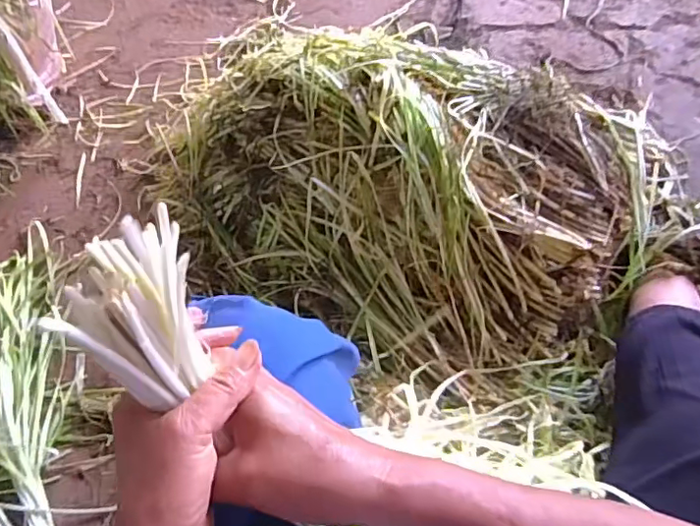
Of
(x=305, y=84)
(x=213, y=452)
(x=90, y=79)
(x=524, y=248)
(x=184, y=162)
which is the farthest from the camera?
(x=90, y=79)

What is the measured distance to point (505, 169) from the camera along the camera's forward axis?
2.621 ft

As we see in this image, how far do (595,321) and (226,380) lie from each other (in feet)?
2.331

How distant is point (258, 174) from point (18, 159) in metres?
0.568

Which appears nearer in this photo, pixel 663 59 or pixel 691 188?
pixel 691 188

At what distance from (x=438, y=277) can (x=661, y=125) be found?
658mm

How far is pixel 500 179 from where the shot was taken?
30.89 inches

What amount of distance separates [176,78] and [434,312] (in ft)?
2.710

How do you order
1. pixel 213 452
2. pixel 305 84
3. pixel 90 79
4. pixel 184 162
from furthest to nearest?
pixel 90 79 > pixel 184 162 > pixel 305 84 > pixel 213 452

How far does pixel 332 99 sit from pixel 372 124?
0.260ft

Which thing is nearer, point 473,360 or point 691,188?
point 473,360

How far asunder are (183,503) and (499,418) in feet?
1.755

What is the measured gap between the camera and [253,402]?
307 millimetres

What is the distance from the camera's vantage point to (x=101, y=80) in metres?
1.219

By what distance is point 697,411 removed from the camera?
1.905ft

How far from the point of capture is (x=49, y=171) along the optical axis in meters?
1.065

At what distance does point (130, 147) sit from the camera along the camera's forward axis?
109.2cm

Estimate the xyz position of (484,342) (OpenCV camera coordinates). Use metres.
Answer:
(0.184, 0.110, 0.784)

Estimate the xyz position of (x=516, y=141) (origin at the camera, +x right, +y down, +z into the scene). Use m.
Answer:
(0.239, -0.176, 0.819)

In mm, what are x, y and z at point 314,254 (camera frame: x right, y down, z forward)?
(-55, -14, 830)

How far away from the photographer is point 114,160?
107.9 centimetres

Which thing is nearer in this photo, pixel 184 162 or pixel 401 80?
pixel 401 80

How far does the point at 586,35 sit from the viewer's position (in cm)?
129.6
